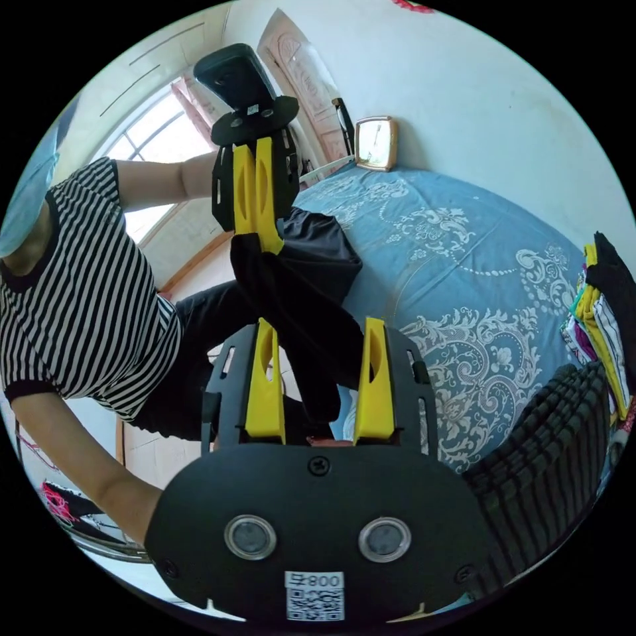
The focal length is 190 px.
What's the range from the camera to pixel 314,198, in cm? 112.8 cm
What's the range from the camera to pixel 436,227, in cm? 55.7 cm
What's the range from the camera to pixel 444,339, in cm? 36.2 cm
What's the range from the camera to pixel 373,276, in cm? 55.1 cm
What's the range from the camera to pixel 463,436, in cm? 24.2 cm
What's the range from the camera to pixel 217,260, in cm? 307.3 cm
